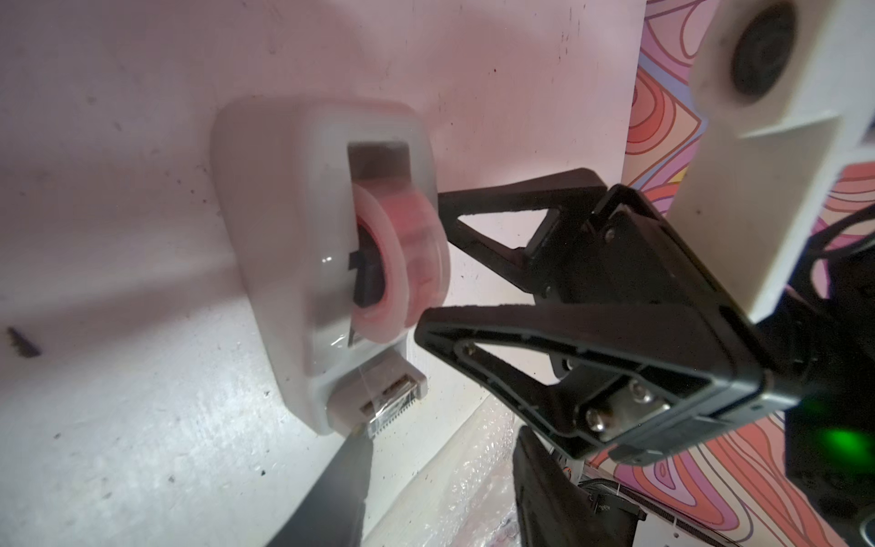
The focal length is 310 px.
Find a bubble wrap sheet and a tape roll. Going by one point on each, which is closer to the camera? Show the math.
Bubble wrap sheet: at (454, 508), depth ≈ 27.2 cm
Tape roll: at (396, 213), depth ≈ 8.8 cm
Depths: 8.8 < 27.2
Closer: tape roll
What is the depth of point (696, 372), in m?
0.078
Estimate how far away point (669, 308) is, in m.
0.090
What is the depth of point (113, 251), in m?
0.083
